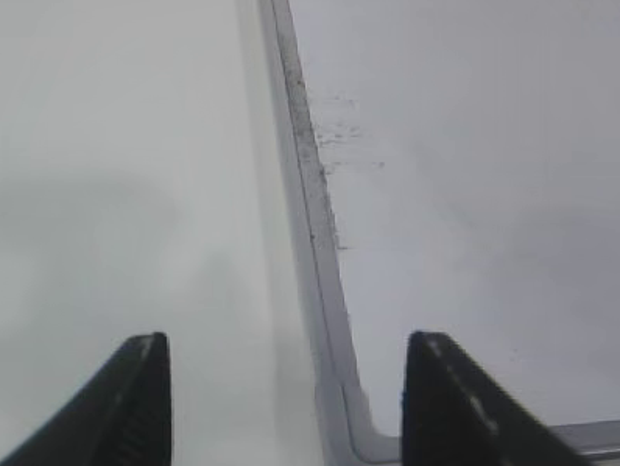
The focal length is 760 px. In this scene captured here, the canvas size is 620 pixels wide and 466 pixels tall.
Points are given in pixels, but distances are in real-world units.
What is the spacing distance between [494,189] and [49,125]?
0.241 meters

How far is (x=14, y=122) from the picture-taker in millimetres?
417

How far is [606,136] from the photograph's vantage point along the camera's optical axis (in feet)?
1.351

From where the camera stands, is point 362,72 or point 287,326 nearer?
point 287,326

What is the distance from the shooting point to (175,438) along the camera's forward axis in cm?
31.5

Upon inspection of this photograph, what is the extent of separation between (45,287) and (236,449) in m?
0.119

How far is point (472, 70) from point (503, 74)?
0.057 ft

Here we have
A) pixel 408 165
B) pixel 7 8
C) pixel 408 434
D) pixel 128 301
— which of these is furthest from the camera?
pixel 7 8

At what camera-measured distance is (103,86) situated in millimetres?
436

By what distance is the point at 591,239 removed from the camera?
14.65 inches

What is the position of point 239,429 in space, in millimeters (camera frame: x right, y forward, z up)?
(-29, 318, -80)

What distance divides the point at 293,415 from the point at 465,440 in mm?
240

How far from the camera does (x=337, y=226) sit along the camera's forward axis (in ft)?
1.216

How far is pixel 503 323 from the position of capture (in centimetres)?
34.3

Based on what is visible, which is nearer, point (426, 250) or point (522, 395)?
point (522, 395)

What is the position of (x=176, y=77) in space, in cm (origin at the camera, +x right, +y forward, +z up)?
(-7.8, 44.2, 9.1)

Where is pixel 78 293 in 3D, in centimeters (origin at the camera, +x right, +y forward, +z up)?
(-10.8, 35.4, -2.8)

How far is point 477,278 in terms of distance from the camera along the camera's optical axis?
1.169ft

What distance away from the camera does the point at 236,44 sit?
0.461 meters

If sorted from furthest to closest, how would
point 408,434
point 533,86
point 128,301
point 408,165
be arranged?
point 533,86, point 408,165, point 128,301, point 408,434

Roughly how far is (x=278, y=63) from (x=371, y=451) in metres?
0.232

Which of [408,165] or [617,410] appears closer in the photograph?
[617,410]

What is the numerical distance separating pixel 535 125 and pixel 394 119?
0.074m
